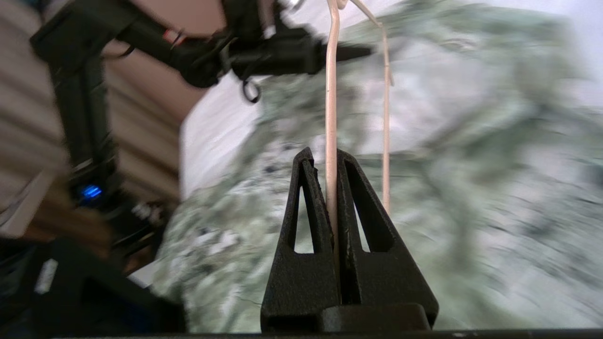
[request] Need the closer of the spot at column 404, row 277 and the spot at column 574, row 94 to the camera.
[reply] the spot at column 404, row 277
[request] Camera-wise, the spot at column 563, row 285 or the spot at column 467, row 255, which is closer?
[reply] the spot at column 563, row 285
[request] I'd like the distance from the camera to the spot at column 36, row 247. A rough figure will do.
[reply] 0.33 m
